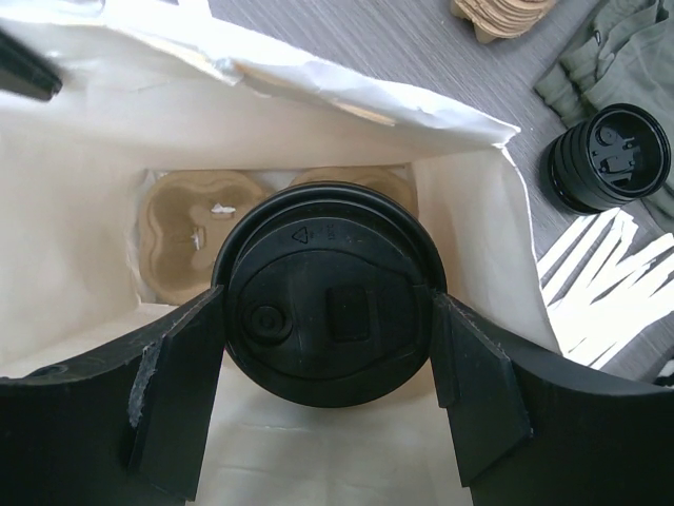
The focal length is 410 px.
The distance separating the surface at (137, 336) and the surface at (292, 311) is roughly 5.5 cm.
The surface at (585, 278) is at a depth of 41.8 cm.
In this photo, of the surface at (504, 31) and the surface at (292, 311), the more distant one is the surface at (504, 31).
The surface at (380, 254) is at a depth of 13.6 cm.
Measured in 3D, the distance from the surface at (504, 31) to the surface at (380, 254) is 38.0 cm.
